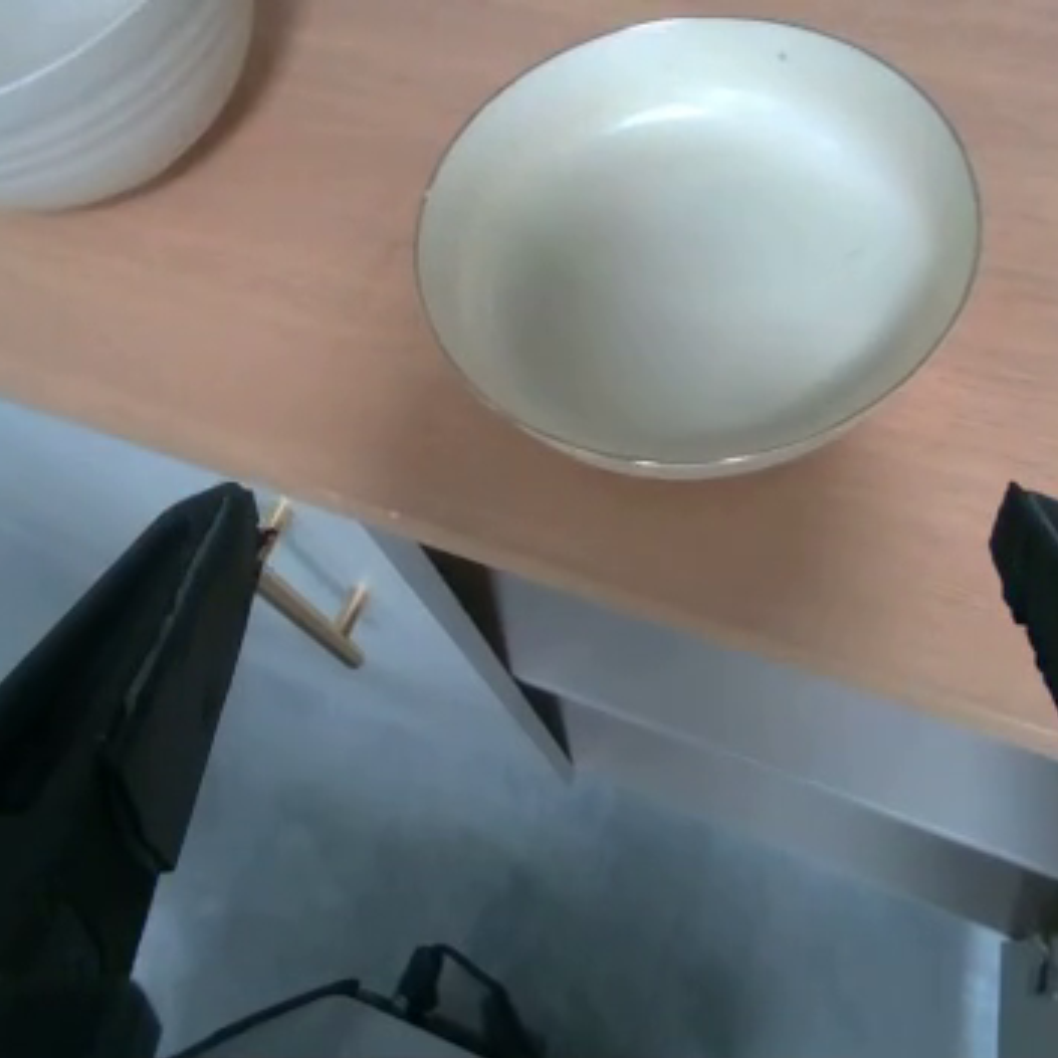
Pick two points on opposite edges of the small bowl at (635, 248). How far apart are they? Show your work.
True span ≈ 15.0 cm
Endpoints: (417, 248), (978, 248)
Apparent span = 978 - 417 = 561 px
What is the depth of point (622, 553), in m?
0.264
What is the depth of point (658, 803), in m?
0.954
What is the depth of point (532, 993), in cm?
94.1
